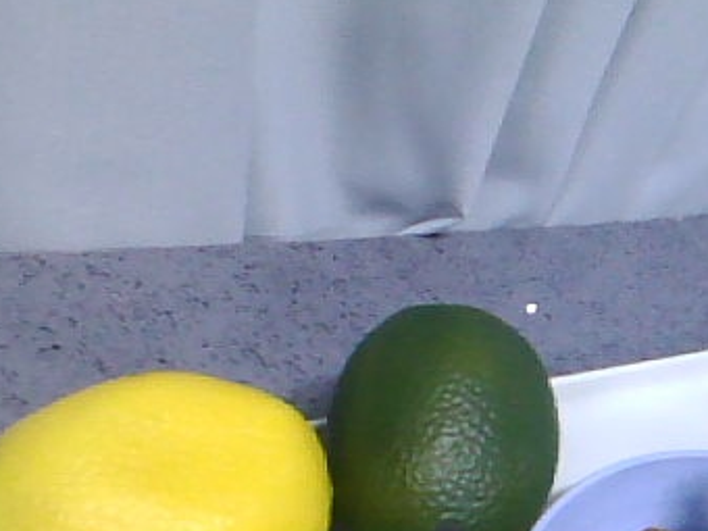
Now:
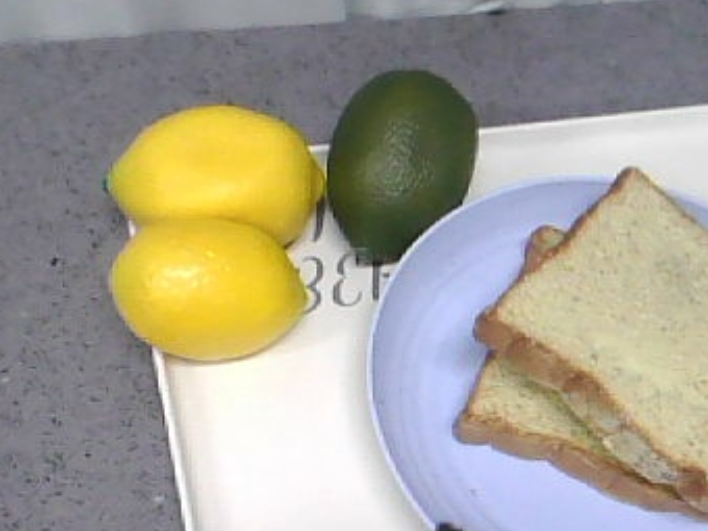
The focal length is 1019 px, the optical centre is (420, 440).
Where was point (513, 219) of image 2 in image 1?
[593, 523]
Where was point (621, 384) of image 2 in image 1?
out of view
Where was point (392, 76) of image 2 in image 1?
[424, 316]
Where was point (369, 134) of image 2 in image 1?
[425, 410]
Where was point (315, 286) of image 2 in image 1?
out of view
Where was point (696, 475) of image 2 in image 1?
out of view
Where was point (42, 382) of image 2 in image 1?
out of view
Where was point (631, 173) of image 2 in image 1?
out of view
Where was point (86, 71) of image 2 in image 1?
out of view
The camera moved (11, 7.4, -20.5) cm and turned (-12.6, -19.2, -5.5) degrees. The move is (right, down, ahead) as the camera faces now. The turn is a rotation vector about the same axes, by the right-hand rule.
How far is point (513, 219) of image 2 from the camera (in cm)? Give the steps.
Match in image 1: (593, 523)
Lens distortion: small
Corrected for the turn = (593, 523) rotated by (12.6, 19.2, 5.5) degrees = (985, 329)
Shift in x = 985 - 513 = 472 px
Pixels from centre = 985 - 420 = 565 px
Depth = (focal length · move right - pixels from centre · move ahead) / shift = (1019 · 11 - 565 · (-20.5)) / 472 = (11209 - (-11582.5)) / 472 = 22791.5 / 472 = 48.3 cm
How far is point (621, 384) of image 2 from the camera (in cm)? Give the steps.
Match in image 1: out of view, so can't triangulate
Estimated depth ≈ 39.5 cm
